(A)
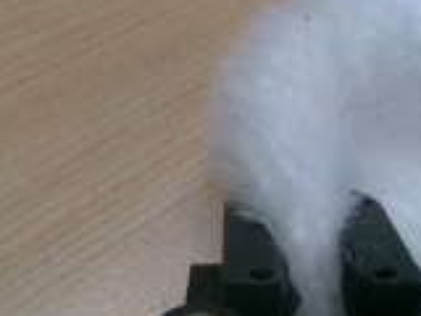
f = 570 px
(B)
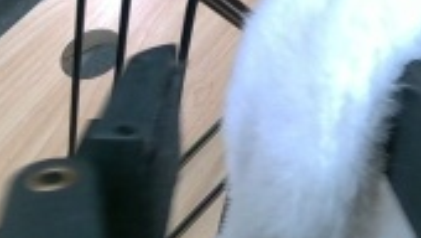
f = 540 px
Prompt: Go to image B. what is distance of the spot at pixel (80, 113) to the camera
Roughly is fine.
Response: 0.38 meters

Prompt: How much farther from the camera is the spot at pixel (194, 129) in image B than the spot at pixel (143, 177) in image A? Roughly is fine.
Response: 0.22 meters

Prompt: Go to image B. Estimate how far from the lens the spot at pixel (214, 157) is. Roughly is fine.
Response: 0.34 meters

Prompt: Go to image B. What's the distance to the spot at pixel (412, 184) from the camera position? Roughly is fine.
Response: 0.09 meters

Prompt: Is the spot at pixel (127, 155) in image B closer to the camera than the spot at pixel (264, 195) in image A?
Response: yes

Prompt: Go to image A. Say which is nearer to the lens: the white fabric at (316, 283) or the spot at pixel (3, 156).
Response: the white fabric at (316, 283)

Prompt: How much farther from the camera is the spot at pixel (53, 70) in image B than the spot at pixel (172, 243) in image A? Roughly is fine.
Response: 0.28 meters

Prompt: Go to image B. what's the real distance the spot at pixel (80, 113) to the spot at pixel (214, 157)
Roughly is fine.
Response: 0.10 meters

